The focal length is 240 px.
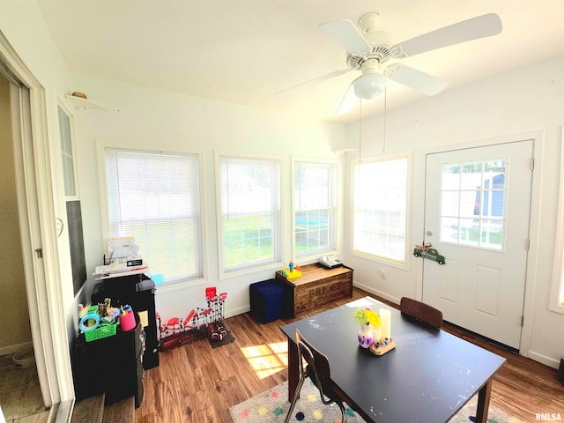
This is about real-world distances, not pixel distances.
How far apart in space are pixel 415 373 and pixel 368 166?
9.24 ft

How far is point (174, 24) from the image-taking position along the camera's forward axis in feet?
5.03

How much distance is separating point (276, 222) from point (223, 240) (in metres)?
0.79

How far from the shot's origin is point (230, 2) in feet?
4.45

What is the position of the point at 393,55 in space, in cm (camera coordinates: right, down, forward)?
(64, -89, 138)

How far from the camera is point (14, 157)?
129 centimetres

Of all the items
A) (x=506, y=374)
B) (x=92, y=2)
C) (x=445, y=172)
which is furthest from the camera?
(x=445, y=172)

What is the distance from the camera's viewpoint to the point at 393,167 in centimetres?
325

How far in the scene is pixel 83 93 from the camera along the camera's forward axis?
2076 millimetres

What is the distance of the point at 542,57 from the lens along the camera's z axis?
1.95 metres

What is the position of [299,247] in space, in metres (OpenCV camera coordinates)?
(0.25, 0.53, 3.57)

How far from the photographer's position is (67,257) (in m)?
1.63

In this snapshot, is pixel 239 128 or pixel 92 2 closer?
pixel 92 2

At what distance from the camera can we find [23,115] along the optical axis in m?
1.29

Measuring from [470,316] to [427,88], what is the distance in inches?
94.7

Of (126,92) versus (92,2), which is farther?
(126,92)

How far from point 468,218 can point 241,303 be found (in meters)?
2.77

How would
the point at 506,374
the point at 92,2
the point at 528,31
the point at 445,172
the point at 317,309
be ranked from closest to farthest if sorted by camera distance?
the point at 92,2, the point at 528,31, the point at 506,374, the point at 445,172, the point at 317,309

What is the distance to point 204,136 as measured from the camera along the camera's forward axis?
8.81 ft

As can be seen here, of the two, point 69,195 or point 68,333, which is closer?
point 68,333

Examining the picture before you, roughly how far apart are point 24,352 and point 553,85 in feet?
15.4

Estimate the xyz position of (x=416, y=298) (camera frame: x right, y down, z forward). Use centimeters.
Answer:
(170, 110, 305)

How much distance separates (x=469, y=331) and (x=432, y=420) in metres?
2.17
